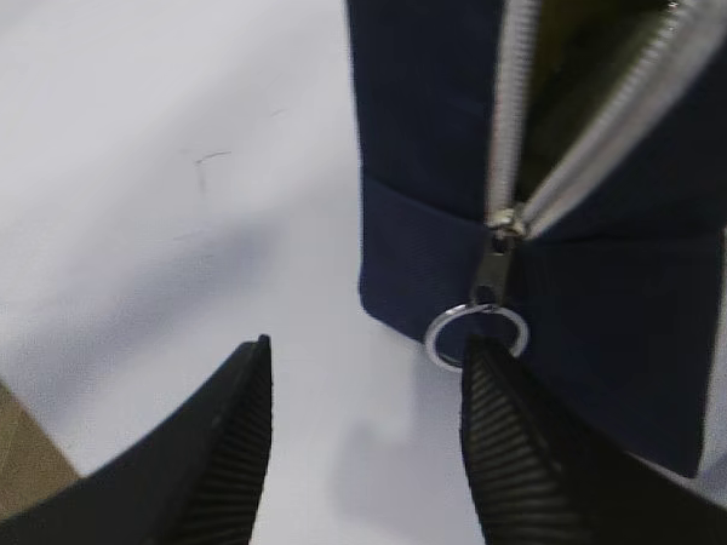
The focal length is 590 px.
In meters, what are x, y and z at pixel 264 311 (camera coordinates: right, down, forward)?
(-0.047, 0.019, 0.284)

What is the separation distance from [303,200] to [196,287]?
7.2 cm

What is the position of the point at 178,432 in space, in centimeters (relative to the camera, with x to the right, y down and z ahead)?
(-2.6, 2.2, 8.4)

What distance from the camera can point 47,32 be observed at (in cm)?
49.8

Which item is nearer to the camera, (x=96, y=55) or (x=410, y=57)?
(x=410, y=57)

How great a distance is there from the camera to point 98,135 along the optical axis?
1.286ft

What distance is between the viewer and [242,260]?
300 mm

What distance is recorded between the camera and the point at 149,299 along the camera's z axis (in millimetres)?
301

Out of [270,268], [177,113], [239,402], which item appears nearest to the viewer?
[239,402]

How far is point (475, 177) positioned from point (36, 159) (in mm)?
343

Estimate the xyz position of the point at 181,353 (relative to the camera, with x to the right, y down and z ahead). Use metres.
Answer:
(-0.084, 0.037, 0.277)

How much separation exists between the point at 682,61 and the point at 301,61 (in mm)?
344

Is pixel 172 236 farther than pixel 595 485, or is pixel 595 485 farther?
pixel 172 236

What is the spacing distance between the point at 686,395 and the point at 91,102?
407mm

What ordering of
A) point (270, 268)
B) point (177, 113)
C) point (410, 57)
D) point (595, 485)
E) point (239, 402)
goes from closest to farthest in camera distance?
point (595, 485) < point (239, 402) < point (410, 57) < point (270, 268) < point (177, 113)

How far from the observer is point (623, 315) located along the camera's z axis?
6.37 inches

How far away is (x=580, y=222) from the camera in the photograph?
0.457 feet

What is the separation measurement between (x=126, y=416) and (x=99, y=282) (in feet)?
0.283

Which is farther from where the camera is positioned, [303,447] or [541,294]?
[303,447]

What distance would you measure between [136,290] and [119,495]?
254 millimetres

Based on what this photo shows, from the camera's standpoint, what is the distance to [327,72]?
1.293 ft

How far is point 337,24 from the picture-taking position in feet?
1.414

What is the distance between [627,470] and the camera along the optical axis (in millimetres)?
74
